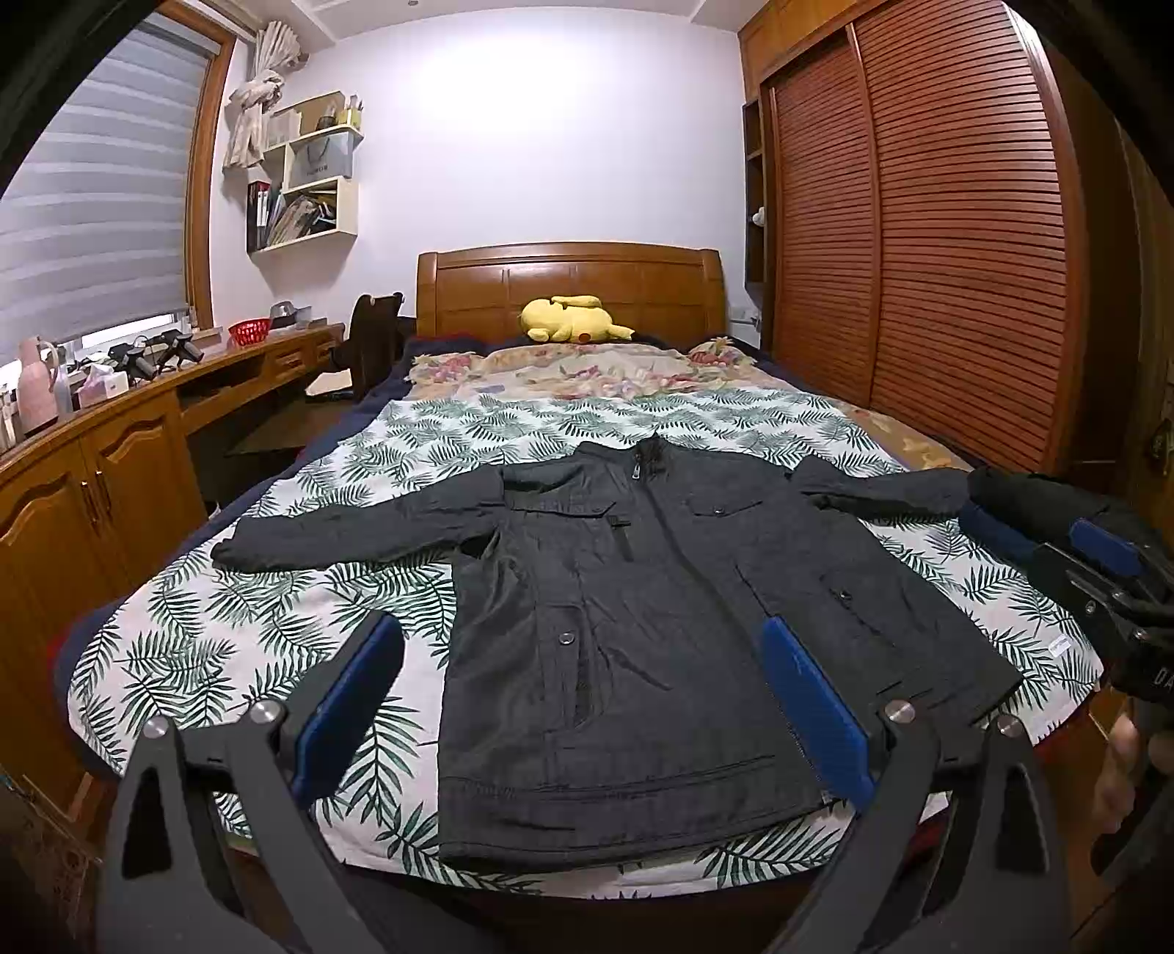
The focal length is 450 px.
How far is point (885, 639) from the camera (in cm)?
34.1
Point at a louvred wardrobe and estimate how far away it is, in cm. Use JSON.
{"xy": [917, 257], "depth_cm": 82.3}
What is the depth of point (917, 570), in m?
0.462
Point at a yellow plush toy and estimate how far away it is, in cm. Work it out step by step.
Position in the image: (572, 320)
Edges: (519, 320), (612, 318)
Span in the image = √((612 − 519)² + (320 − 318)²) = 93 px
True span ≈ 39.3 cm
Depth = focal length × true span / span in the image = 450 × 39.3 / 93 = 190.2 cm
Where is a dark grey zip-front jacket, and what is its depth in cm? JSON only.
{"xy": [631, 624], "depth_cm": 39.8}
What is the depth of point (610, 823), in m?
0.217
